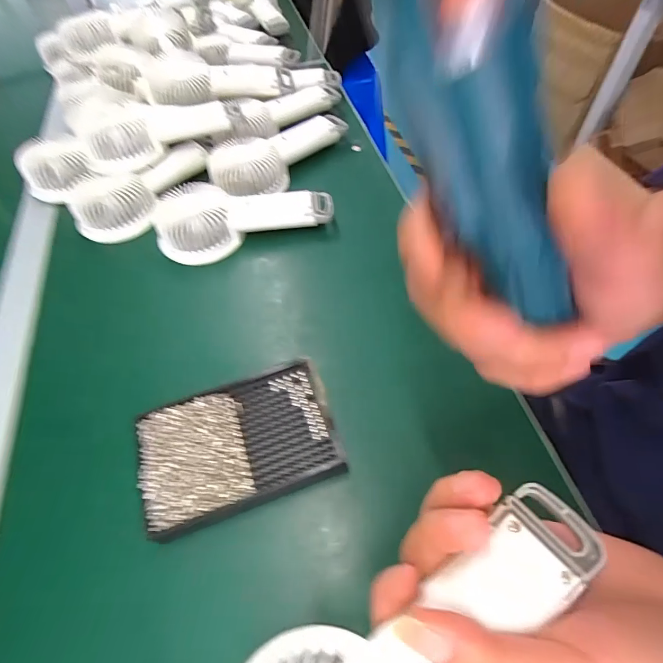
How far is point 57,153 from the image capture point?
458 millimetres

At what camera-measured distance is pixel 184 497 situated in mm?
261

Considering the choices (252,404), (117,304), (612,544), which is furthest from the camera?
(117,304)

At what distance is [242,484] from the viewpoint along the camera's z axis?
27.0 cm

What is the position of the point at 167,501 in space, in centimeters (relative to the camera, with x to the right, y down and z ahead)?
(-10.9, 11.2, 26.1)

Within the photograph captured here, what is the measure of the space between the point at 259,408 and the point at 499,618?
20.1 centimetres

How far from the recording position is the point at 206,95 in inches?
19.44

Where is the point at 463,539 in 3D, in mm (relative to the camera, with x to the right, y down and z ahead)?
(50, 79, 149)

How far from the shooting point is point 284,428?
29.3 centimetres

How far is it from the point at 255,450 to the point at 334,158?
36.8cm

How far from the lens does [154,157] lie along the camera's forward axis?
1.464ft

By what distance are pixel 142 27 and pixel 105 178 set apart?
272 mm

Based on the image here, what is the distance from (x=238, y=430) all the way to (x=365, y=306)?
157mm

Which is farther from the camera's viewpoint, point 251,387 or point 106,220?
point 106,220

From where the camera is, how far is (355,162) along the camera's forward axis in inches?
19.37

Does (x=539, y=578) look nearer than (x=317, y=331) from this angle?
Yes

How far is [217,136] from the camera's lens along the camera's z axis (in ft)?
1.55

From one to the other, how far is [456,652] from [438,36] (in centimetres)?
18.3

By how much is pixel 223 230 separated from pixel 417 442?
27.4 centimetres

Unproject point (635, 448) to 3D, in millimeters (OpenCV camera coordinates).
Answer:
(234, 90, 304)

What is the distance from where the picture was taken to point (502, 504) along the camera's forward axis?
173mm

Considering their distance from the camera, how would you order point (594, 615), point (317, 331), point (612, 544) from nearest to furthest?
point (594, 615)
point (612, 544)
point (317, 331)

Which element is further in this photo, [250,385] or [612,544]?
[250,385]
